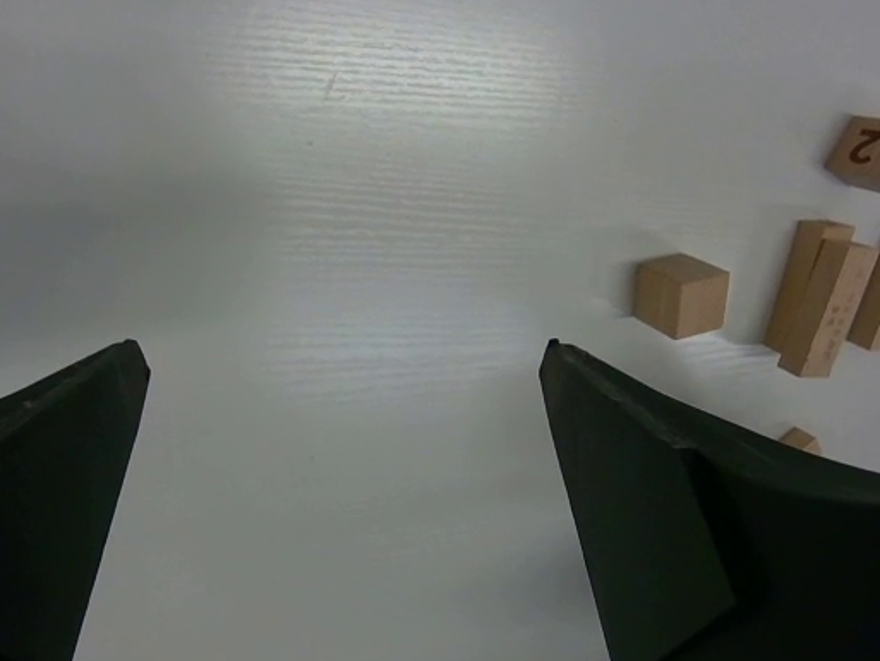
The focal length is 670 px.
Would pushing the plain block at [812, 232] toward the gripper mean moving it rightward in the camera's view?

No

Viewing this photo the right way up, on which side of the cube at [681, 292] does the numbered block at [872, 155] appear: left or right?

Right

Which direction would be a mistaken instruction for sliding from the cube at [681, 292] over to the numbered block at [872, 155] in this image, right or left?

Left

Suppose the image is a map with north at the top. Is the cube at [681, 292] north of the numbered block at [872, 155]?

No

